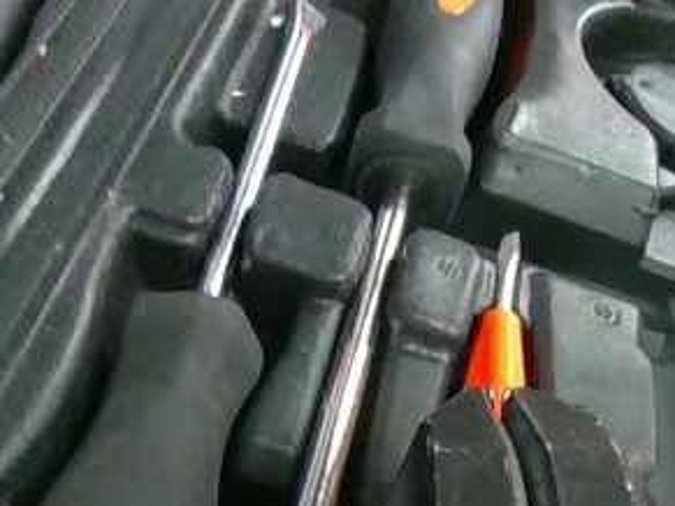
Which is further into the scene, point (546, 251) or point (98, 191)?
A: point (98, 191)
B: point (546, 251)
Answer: B
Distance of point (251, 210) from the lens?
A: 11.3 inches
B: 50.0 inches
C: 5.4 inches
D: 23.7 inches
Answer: C
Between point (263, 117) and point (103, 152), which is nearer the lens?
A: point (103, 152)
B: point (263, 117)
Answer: A
